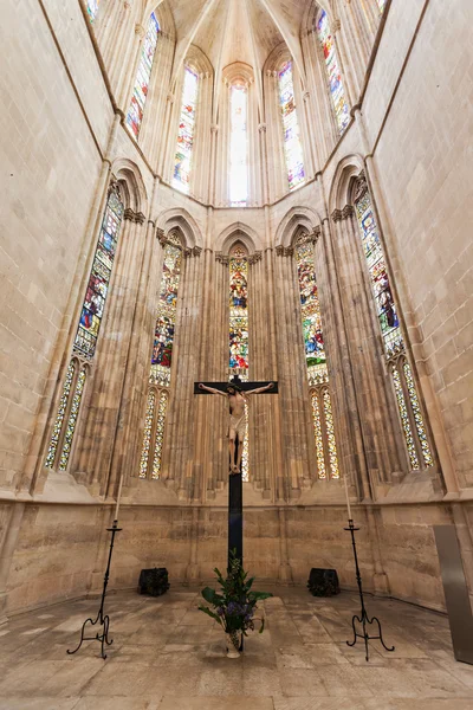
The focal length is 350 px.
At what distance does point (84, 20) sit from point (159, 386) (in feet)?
30.8

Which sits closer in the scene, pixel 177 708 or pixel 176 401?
pixel 177 708

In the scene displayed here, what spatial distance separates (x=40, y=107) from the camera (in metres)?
6.90

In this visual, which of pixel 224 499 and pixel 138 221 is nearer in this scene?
pixel 224 499

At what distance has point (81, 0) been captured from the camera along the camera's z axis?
8.45 metres

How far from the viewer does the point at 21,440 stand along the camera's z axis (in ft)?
20.3

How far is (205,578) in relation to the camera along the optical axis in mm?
8727

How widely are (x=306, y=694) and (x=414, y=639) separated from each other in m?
2.34

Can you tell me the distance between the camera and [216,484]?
31.8 feet

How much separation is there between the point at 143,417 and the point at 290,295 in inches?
238

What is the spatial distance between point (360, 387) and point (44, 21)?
10.5 metres

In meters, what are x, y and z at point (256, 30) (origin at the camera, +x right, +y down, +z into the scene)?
(0.91, -15.18, 16.45)

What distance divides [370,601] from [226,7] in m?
23.2

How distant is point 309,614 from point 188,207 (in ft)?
41.2

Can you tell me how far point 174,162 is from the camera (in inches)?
544

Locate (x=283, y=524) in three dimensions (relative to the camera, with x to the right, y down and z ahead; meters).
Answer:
(1.22, 4.43, 9.18)

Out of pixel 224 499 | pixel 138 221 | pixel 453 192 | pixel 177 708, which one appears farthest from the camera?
pixel 138 221

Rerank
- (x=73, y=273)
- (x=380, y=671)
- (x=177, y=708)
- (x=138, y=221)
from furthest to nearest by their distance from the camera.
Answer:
(x=138, y=221)
(x=73, y=273)
(x=380, y=671)
(x=177, y=708)

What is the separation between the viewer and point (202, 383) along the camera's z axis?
6.18m

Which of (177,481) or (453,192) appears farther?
(177,481)

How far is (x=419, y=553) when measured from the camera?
6793 millimetres

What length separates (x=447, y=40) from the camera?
6.09m

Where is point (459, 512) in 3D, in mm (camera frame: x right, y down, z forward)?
(3507, 2484, 5535)
